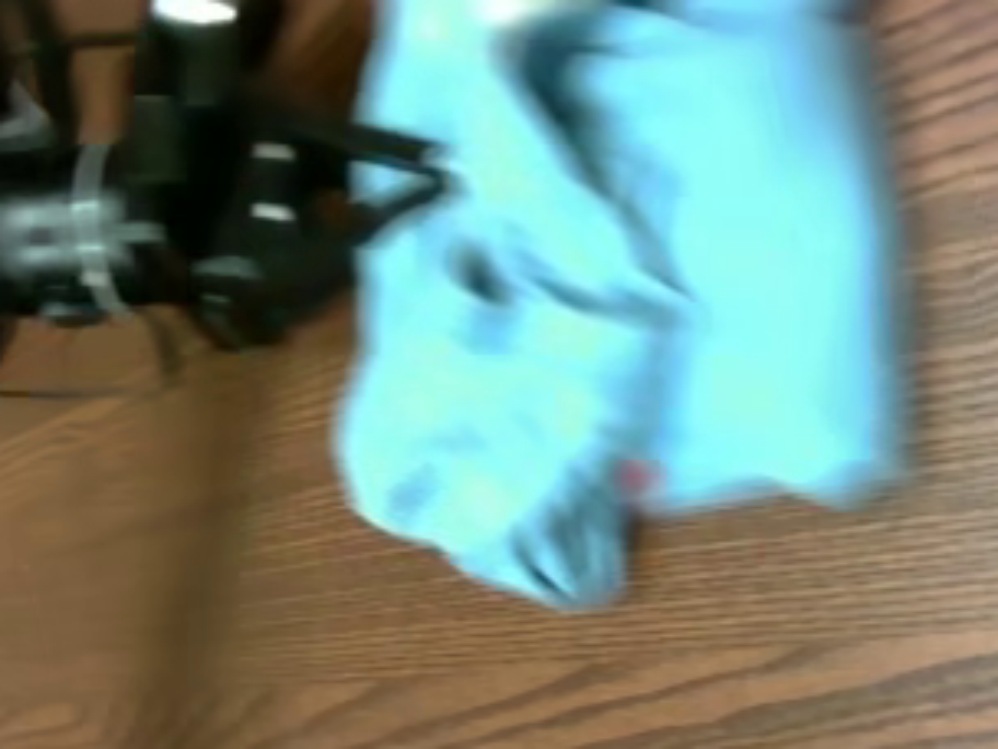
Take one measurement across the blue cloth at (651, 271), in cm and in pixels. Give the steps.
Real span: about 16.1 cm
Endpoints: (362, 271), (897, 271)
Span in the image = 897 - 362 = 535 px
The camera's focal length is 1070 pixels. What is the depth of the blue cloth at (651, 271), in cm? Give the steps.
Depth = focal length * real span / span in the image = 1070 * 16.1 / 535 = 32.2 cm
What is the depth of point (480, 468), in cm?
31.9
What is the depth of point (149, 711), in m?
0.545
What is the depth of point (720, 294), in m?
0.285
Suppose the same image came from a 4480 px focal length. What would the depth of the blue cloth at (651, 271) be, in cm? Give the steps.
Depth = focal length * real span / span in the image = 4480 * 16.1 / 535 = 134.8 cm
